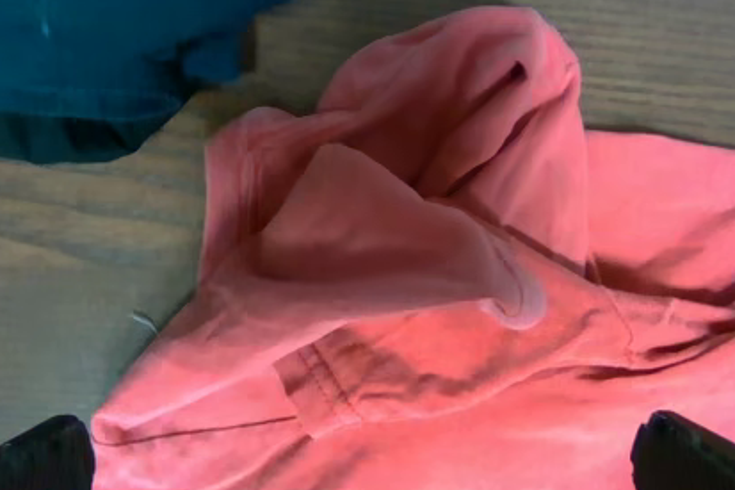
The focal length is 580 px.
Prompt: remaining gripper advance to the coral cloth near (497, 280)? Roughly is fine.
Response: Around 84 mm

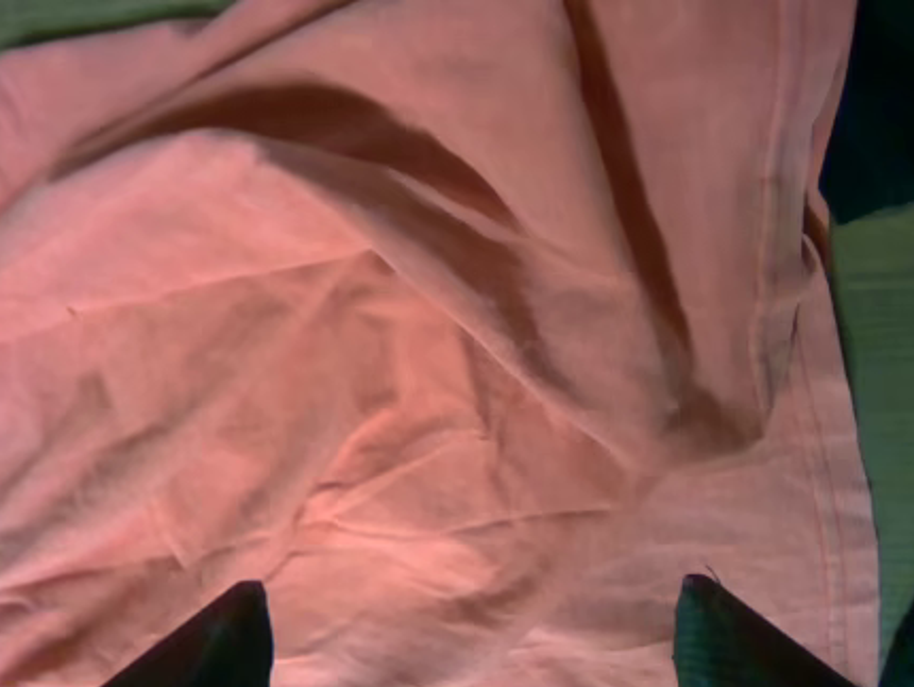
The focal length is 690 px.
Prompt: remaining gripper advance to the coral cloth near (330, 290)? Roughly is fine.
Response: Around 178 mm

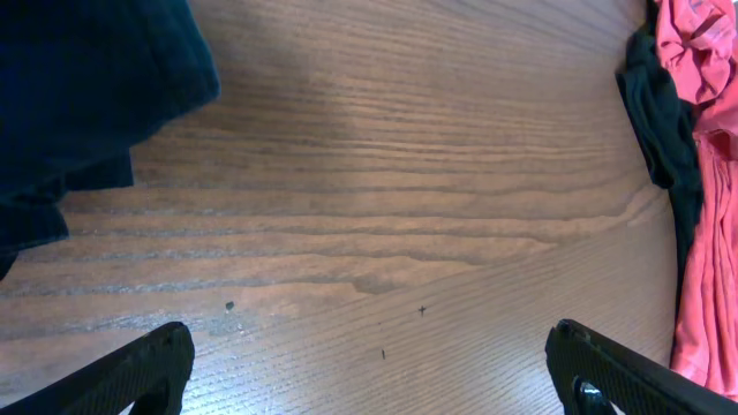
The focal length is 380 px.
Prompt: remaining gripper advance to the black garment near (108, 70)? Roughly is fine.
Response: Around 5 mm

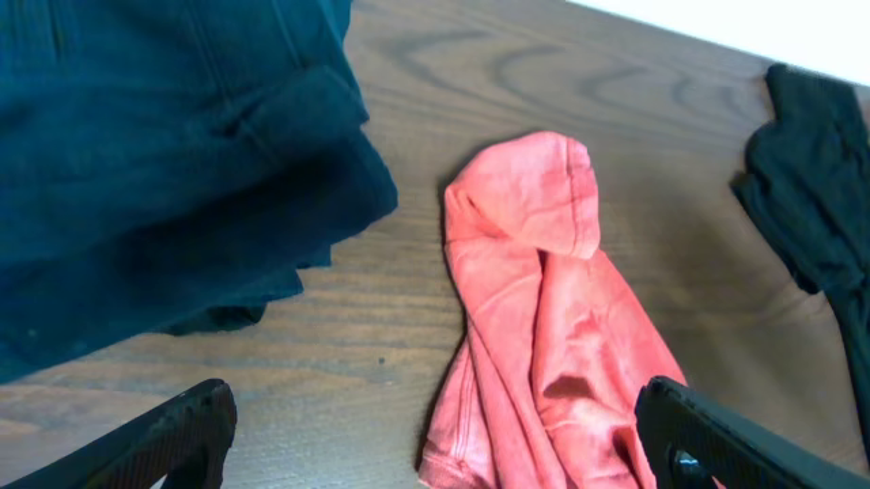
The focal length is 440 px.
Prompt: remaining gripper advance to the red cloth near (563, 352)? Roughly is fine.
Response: Around 177 mm

